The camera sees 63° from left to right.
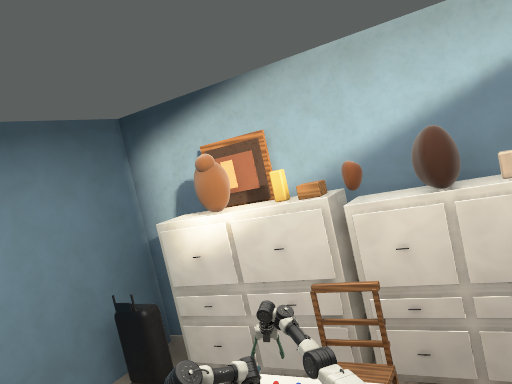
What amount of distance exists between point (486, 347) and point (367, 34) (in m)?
2.72

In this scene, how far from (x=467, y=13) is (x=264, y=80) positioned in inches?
73.84

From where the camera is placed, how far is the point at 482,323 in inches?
123.14

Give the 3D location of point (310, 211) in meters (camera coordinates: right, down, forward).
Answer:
(0.467, 0.167, 3.575)

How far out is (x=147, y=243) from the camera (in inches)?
214.92

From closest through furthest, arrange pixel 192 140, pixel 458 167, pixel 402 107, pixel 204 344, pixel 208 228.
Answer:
1. pixel 458 167
2. pixel 402 107
3. pixel 208 228
4. pixel 204 344
5. pixel 192 140

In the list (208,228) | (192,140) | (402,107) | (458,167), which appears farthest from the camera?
(192,140)

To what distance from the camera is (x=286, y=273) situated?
3796 millimetres

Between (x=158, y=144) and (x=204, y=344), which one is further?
(x=158, y=144)

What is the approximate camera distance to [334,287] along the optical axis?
2.98m

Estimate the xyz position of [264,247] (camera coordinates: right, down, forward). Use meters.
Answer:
(0.079, 0.514, 3.864)

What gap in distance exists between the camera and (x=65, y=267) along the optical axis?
4.43 meters

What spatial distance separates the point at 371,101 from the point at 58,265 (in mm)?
3540

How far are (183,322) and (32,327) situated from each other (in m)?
1.47

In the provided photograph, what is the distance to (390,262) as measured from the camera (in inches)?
132.38

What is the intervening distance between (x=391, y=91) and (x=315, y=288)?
187.4 centimetres

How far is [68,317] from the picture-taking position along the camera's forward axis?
14.327ft

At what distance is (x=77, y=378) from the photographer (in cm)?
434.6

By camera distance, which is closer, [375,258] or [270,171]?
[375,258]

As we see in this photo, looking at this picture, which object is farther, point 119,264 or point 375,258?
point 119,264

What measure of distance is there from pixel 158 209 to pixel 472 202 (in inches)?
142.08

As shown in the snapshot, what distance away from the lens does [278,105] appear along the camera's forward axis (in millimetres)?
4237

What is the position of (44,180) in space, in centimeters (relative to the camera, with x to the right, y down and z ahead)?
(-221.8, -12.1, 437.7)
